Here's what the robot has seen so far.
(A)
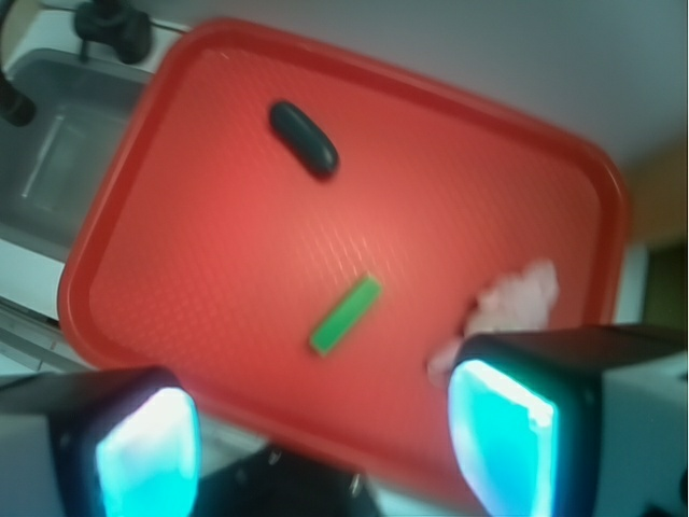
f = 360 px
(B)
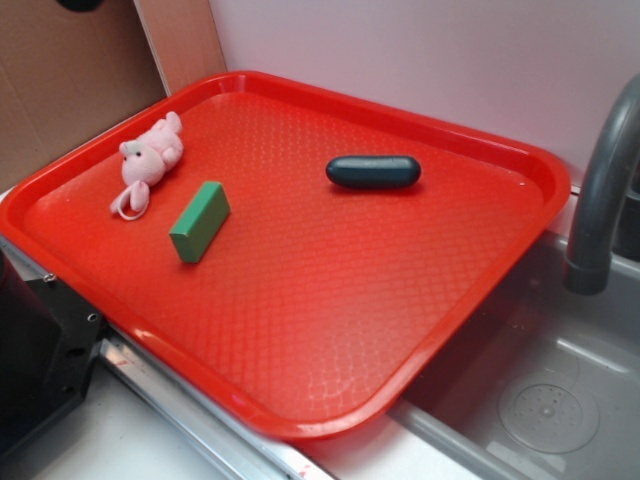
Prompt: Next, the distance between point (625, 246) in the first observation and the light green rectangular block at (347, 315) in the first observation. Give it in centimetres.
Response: About 24.1 centimeters.

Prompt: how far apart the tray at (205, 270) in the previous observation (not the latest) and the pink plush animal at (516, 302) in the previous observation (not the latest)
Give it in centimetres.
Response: About 23.2 centimeters.

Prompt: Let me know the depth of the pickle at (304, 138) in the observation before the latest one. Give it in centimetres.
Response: About 27.1 centimeters.

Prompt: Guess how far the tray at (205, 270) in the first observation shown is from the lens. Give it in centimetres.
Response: About 27.1 centimeters.

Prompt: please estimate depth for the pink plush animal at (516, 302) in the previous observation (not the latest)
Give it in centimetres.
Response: About 25.4 centimeters.

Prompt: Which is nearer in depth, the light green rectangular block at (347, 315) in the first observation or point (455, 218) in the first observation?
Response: The light green rectangular block at (347, 315) in the first observation.

